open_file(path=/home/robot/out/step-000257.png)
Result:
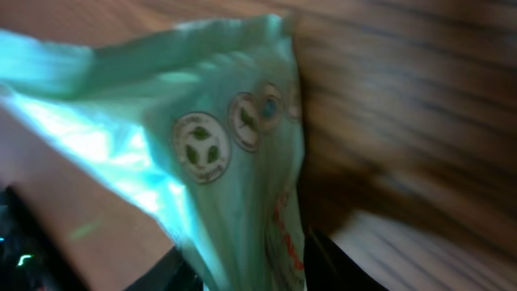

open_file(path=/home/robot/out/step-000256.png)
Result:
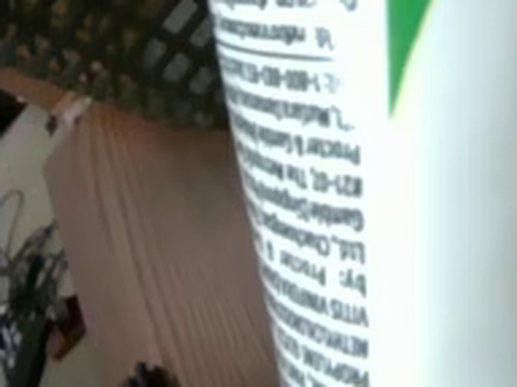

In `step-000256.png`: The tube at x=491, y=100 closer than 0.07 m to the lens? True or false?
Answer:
true
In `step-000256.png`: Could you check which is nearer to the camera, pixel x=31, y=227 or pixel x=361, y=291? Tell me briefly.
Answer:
Pixel x=361, y=291, by the look of it.
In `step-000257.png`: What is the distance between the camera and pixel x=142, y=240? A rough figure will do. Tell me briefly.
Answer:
Around 0.22 m.
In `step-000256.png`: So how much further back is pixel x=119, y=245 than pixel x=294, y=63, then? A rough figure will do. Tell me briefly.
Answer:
Just about 0.77 m.
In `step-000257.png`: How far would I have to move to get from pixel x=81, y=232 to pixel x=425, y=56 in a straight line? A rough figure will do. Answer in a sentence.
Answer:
The distance is about 0.37 m.
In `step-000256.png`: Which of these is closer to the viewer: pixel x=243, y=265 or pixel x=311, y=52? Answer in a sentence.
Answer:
Pixel x=311, y=52 is the nearer one.
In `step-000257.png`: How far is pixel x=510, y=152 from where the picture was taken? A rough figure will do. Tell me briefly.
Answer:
0.07 m or so.
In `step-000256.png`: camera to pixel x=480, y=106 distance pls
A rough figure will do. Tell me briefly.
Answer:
Approximately 0.05 m.
